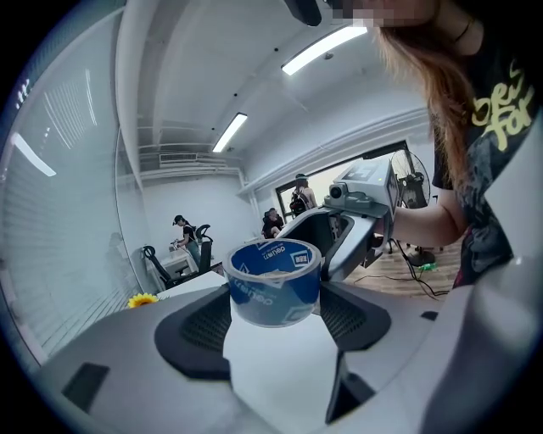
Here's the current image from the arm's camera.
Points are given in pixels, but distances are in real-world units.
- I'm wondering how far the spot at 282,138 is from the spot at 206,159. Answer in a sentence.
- It comes to 7ft.
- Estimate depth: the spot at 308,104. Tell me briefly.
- Roughly 7ft.
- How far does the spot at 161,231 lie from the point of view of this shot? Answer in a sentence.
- The spot at 161,231 sits about 8ft away.
